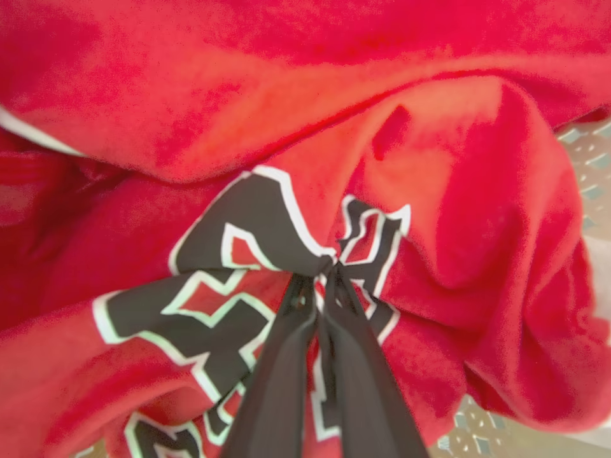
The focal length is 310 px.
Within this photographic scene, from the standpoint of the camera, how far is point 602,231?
11.2cm

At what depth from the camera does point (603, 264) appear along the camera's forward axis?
10.8 cm

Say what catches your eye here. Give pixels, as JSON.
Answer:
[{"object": "red clothing", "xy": [446, 190]}]

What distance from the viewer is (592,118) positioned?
121 mm

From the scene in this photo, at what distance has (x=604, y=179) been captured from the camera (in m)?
0.115

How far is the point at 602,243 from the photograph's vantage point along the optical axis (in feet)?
0.362
